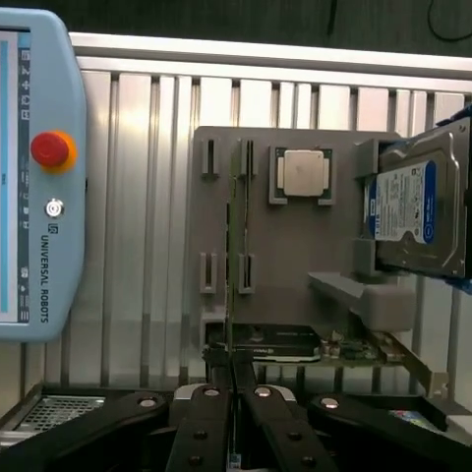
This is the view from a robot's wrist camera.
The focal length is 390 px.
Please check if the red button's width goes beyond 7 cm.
Nope.

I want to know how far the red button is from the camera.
32.1 cm.

